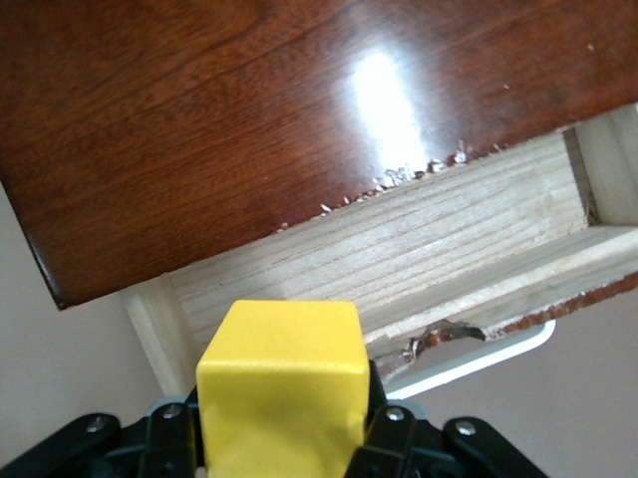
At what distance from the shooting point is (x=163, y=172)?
177 millimetres

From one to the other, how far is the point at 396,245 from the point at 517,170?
0.10 metres

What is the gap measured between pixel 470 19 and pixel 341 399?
0.574 feet

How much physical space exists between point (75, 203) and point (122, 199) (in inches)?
0.85

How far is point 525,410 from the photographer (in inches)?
16.36

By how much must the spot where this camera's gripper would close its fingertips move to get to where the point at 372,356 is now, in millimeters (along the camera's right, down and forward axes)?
(42, 12, 75)

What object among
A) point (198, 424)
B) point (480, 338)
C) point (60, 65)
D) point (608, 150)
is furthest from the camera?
point (608, 150)

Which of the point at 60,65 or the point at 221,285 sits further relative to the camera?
the point at 221,285

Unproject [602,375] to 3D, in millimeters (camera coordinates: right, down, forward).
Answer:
(307, 148, 417)

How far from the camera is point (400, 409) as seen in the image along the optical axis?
115mm

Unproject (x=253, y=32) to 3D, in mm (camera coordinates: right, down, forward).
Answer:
(-31, -94, 173)

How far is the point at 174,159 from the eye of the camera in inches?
6.96

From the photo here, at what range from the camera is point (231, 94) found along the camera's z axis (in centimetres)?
17.5

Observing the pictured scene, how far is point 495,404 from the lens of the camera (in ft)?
1.36

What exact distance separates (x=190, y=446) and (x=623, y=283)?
0.804ft

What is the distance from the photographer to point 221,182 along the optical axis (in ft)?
0.58

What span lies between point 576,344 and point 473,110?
0.35 m

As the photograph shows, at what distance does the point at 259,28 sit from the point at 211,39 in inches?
0.87

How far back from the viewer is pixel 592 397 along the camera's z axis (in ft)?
1.37

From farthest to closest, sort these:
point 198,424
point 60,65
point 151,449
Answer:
point 60,65 → point 198,424 → point 151,449

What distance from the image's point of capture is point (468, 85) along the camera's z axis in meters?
0.18

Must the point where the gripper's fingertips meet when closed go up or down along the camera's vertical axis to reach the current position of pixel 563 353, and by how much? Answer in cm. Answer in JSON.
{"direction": "down", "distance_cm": 6.2}

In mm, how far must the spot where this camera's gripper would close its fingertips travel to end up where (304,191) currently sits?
84

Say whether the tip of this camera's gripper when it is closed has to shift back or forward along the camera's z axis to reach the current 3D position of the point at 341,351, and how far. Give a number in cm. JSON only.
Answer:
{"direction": "back", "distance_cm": 4.1}

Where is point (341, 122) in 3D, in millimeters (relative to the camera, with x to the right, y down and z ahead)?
(9, -54, 178)

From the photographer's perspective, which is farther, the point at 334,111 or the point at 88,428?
the point at 334,111

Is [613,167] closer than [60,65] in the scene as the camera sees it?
No
